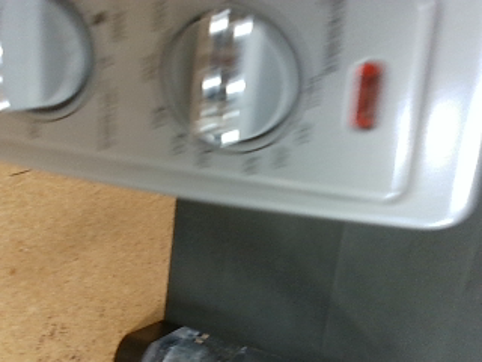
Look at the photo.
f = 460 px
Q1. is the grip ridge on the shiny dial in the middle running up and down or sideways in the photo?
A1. it's running roughly up and down.

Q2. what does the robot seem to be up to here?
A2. it seems to be working near an appliance's control panel, maybe to turn a knob, but the photo doesn't make that certain.

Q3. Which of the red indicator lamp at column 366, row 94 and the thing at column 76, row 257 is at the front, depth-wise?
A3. The red indicator lamp is the nearer one.

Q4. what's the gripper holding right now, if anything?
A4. it doesn't look like it's holding anything, though only a bit of what may be the gripper shows at the bottom edge.

